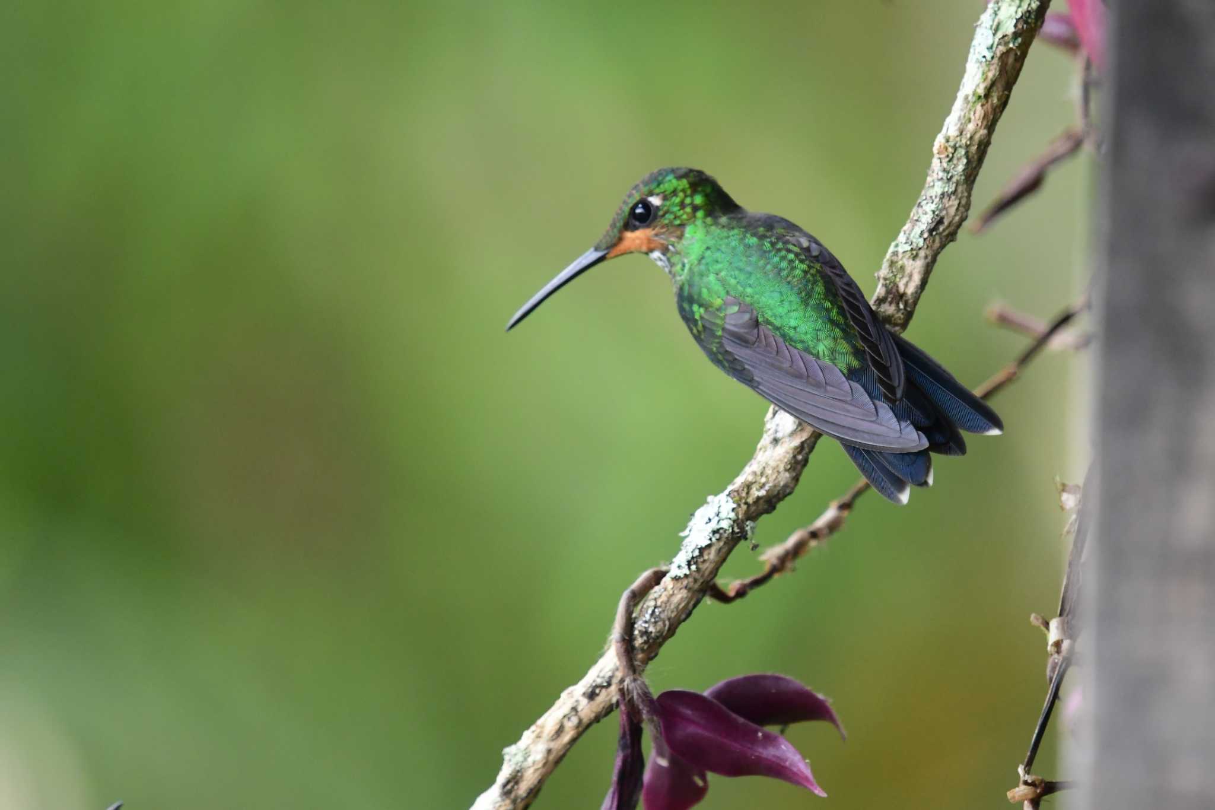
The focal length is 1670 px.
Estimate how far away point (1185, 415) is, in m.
0.24
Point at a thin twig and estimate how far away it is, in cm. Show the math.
Pixel: (1055, 657)
Endpoints: (1026, 805), (1089, 477)
Size in the image = √((1089 - 1026)² + (805 - 477)²) = 334 px
Physical size ≈ 6.8 cm
Distance from the camera = focal length · physical size / size in the image = 1670 · 6.8 / 334 = 34.0 cm
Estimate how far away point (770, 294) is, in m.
0.39
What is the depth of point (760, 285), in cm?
38.8
